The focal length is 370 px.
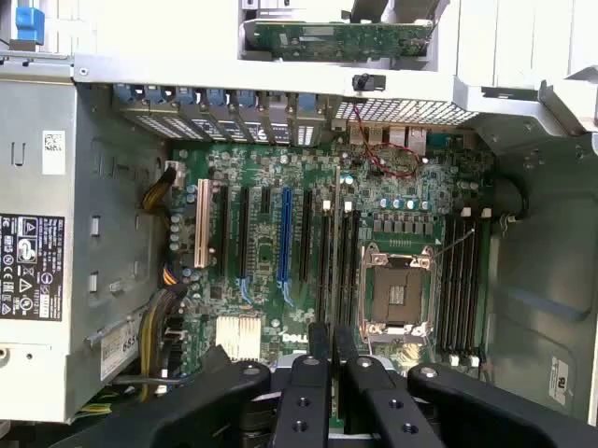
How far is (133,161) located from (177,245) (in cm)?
9.6

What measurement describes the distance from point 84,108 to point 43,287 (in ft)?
0.364

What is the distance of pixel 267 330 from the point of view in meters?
0.368

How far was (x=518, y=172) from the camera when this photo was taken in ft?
1.074

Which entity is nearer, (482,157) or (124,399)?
(124,399)

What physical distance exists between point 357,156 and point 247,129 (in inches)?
4.36

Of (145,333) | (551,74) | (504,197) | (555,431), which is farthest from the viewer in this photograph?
(551,74)

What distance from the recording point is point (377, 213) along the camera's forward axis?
365 millimetres

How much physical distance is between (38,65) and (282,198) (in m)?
0.210

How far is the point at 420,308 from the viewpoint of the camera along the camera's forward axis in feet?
1.215

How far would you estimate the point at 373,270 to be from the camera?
0.368m

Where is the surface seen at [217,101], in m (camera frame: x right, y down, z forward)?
(-0.053, -0.084, 0.242)

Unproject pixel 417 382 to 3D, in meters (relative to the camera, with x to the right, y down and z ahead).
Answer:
(0.032, 0.041, 0.098)

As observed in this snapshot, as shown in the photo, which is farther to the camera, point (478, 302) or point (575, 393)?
point (478, 302)

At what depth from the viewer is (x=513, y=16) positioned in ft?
1.232

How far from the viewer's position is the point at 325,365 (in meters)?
0.107

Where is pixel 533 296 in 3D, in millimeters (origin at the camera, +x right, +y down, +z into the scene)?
(197, 57, 306)

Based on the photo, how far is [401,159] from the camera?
0.363m

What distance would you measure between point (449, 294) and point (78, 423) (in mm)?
357

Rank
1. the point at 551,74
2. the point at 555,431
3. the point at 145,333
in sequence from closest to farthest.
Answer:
the point at 555,431
the point at 145,333
the point at 551,74

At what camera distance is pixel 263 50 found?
0.346 meters

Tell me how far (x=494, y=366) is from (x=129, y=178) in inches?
14.90

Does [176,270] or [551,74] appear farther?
[551,74]
